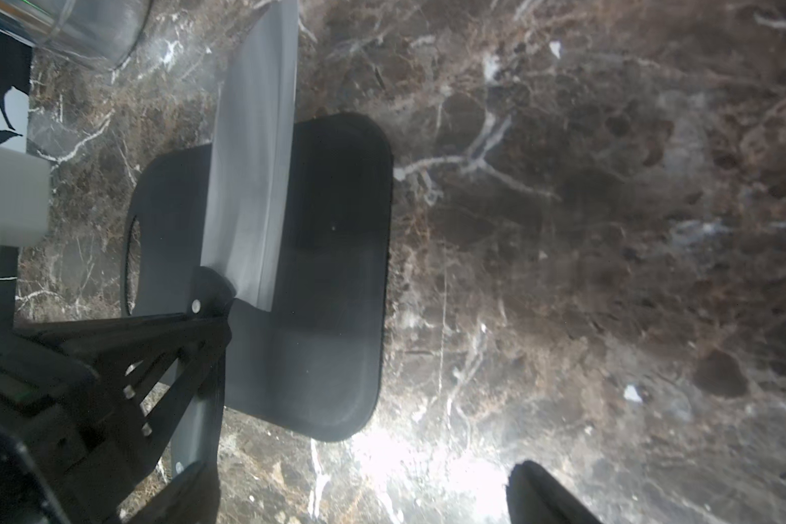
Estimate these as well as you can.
Q1. In this wrist-cam shot, is the cutting board @ <329, 286> right of the fingers? Yes or no?
A1. no

